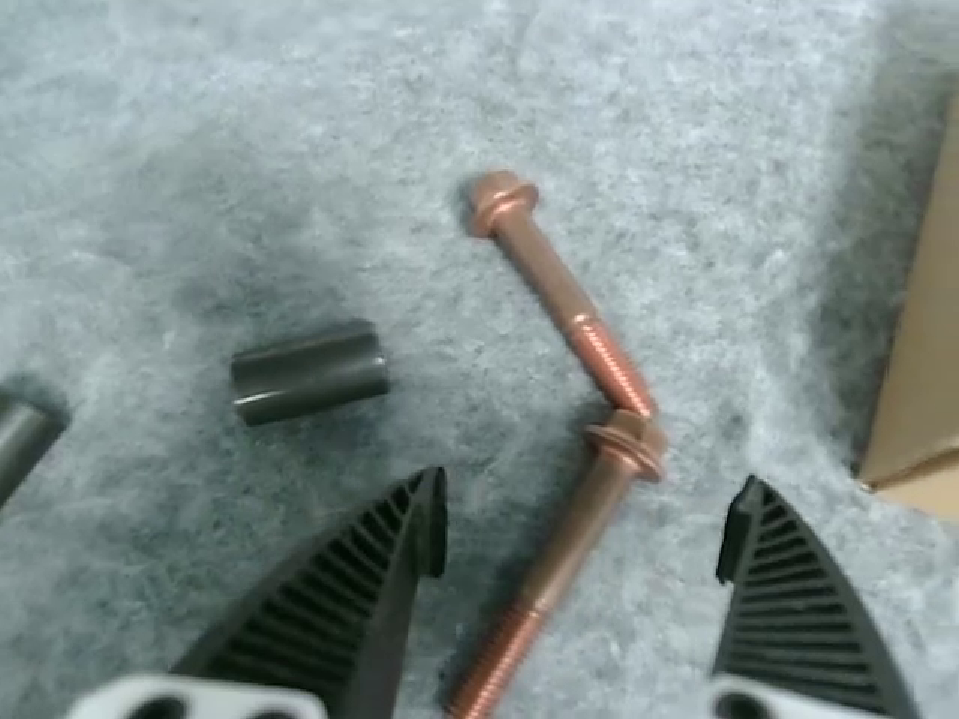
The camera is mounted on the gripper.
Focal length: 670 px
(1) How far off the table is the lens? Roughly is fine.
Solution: approx. 154 mm
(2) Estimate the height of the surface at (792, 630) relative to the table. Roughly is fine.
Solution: approx. 56 mm
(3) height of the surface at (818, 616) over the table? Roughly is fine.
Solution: approx. 55 mm
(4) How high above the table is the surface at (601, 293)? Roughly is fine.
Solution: approx. 0 mm
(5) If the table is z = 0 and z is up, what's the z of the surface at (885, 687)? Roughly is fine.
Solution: approx. 65 mm
